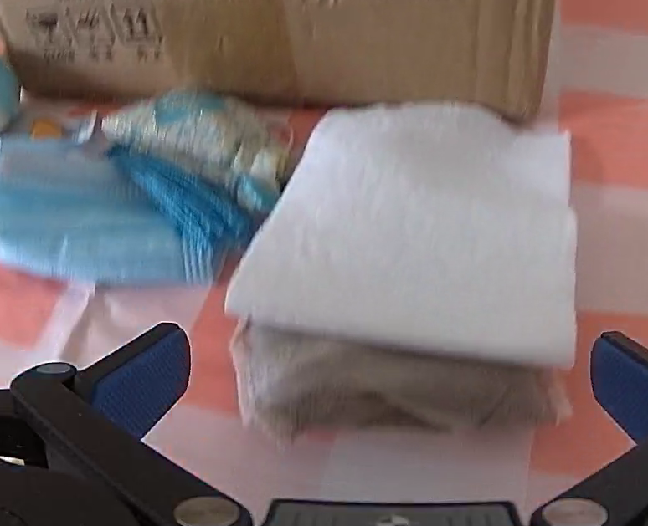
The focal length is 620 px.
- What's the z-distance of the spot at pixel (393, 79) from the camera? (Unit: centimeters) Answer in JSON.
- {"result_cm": 23.2}
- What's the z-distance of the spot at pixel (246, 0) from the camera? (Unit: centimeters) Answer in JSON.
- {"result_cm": 21.6}
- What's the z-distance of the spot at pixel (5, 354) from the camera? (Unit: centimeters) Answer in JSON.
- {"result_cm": 20.4}
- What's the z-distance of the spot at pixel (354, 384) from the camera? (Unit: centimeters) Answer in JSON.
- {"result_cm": 16.1}
